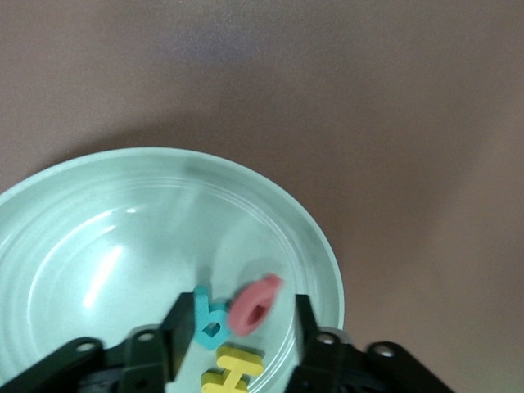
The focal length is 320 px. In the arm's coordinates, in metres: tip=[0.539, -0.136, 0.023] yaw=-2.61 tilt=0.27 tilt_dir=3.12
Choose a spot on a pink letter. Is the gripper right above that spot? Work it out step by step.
Pink letter: pixel (256, 303)
Spot straight below the gripper: (241, 310)
Gap right in the image ≈ 0.008 m
Gap up in the image ≈ 0.003 m
Image right, in the arm's axes = (cos(yaw), sin(yaw)) = (cos(-2.61), sin(-2.61)) = (-0.862, -0.507)
Image up, in the arm's axes = (-sin(yaw), cos(yaw)) = (0.507, -0.862)
Move = gap right × image right + gap up × image up = 0.008 × (-0.862, -0.507) + 0.003 × (0.507, -0.862) = (-0.005, -0.007) m
Goal = tip + move = (0.539, -0.136) + (-0.005, -0.007) = (0.534, -0.143) m
Distance to move = √((-0.005)² + (-0.007)²) = 0.009 m
Lined up (within 0.02 m)? 0.009 < 0.02, so yes
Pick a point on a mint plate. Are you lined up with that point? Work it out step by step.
Mint plate: pixel (98, 237)
Spot straight below the gripper: (241, 310)
Gap right in the image ≈ -0.071 m
Gap up in the image ≈ 0.044 m
Image right, in the arm's axes = (cos(yaw), sin(yaw)) = (cos(-2.61), sin(-2.61)) = (-0.862, -0.507)
Image up, in the arm's axes = (-sin(yaw), cos(yaw)) = (0.507, -0.862)
Move = gap right × image right + gap up × image up = -0.071 × (-0.862, -0.507) + 0.044 × (0.507, -0.862) = (0.084, -0.002) m
Goal = tip + move = (0.539, -0.136) + (0.084, -0.002) = (0.623, -0.138) m
Distance to move = √(0.084² + (-0.002)²) = 0.084 m
Lined up (within 0.02 m)? 0.084 ≥ 0.02, so no
